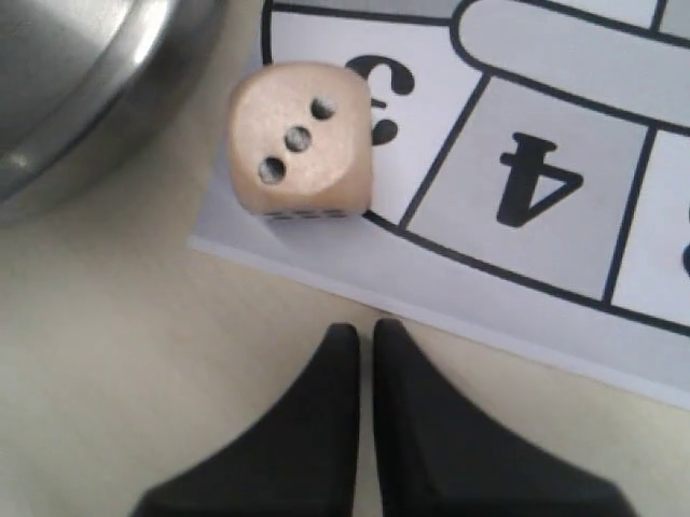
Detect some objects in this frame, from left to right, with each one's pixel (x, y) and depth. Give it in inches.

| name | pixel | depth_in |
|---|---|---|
| wooden die | [300, 142] | 4.2 |
| white paper number board | [532, 157] | 5.1 |

